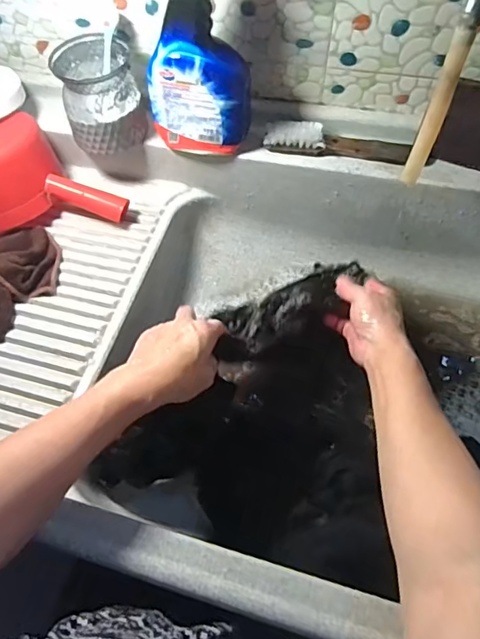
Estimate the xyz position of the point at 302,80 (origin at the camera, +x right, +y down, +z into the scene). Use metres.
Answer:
(0.082, -0.313, 0.603)

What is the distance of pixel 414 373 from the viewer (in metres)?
0.471

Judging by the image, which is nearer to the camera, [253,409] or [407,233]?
[253,409]

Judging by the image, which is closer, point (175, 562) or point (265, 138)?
point (175, 562)

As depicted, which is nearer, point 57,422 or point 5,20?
point 57,422

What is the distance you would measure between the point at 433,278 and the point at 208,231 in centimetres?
33.6

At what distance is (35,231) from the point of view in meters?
0.627

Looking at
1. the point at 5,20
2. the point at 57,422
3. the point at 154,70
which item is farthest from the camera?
the point at 5,20

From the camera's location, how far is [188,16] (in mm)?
488

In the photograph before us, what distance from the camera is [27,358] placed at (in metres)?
0.543

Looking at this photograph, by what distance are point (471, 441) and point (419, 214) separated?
0.282 meters

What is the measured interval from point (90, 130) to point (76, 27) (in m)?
0.152

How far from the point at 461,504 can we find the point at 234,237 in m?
0.482

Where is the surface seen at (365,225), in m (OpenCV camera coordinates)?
(0.175, -0.134, 0.684)

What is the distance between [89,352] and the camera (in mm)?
543

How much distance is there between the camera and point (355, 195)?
641 millimetres

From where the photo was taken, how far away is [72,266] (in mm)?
613

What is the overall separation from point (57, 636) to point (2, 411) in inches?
10.13

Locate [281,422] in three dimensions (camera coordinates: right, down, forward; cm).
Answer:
(4.5, 11.4, 58.6)

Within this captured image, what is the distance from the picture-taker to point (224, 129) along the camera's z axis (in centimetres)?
58.8

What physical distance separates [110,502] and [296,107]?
0.529m

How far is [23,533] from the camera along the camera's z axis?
0.369 metres

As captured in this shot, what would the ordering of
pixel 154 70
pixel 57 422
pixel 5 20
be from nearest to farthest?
pixel 57 422
pixel 154 70
pixel 5 20
